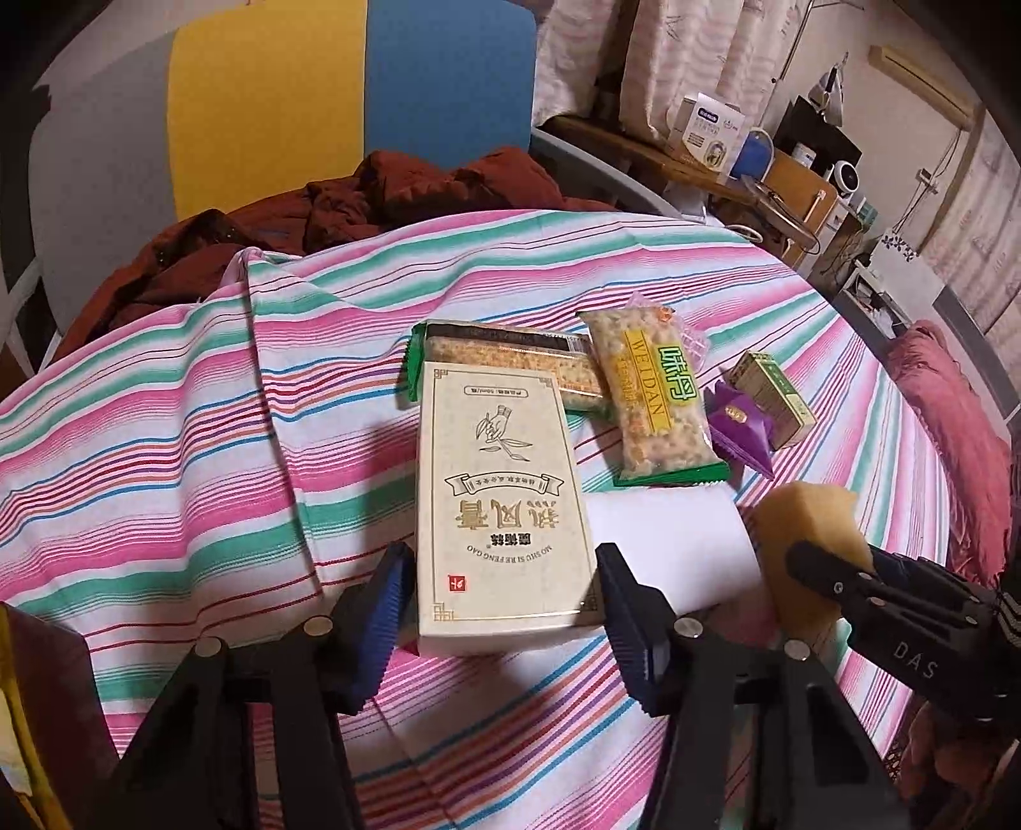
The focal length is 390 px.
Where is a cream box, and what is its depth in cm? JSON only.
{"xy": [504, 498], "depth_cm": 11.4}
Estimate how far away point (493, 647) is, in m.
0.11
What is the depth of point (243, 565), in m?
0.13
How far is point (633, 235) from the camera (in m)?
0.34
